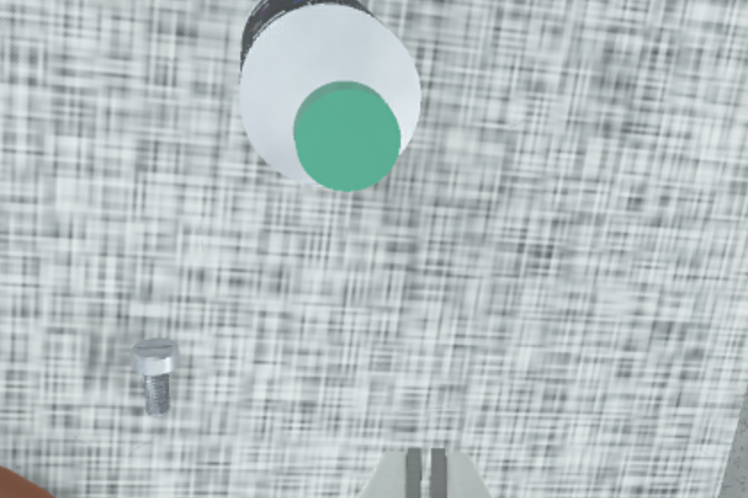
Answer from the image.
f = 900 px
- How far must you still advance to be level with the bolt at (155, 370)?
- 308 mm
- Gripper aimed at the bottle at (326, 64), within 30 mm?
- No
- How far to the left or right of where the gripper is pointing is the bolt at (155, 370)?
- Left 131 mm
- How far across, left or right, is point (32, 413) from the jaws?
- Left 197 mm
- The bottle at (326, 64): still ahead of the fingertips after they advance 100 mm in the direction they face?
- Yes
